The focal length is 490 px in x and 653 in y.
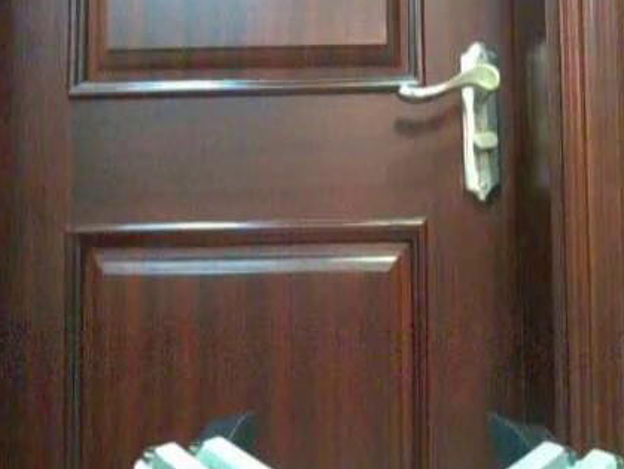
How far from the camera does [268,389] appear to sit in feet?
1.986

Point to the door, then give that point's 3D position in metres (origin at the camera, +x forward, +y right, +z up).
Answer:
(253, 201), at (0.621, -0.072, 0.031)

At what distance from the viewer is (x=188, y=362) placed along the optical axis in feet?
2.017

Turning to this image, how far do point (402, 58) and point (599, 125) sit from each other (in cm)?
24.3

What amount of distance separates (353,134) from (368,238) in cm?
10.1

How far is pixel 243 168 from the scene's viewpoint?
0.625 metres

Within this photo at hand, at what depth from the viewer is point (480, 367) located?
1.916 feet

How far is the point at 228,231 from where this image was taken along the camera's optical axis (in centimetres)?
62.1

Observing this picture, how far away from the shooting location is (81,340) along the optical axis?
0.626 metres

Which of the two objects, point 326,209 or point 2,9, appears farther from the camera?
point 2,9

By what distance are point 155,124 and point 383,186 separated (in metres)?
0.295

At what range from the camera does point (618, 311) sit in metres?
0.456

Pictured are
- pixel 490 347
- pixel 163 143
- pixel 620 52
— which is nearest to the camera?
pixel 620 52

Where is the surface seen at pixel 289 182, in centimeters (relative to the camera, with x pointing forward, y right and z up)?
(61.9, -2.7, 4.9)

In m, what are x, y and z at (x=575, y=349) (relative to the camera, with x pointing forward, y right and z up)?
(0.466, 0.266, -0.086)

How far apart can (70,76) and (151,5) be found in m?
0.123

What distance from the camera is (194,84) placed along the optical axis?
63.9 centimetres

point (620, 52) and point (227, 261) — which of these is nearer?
point (620, 52)
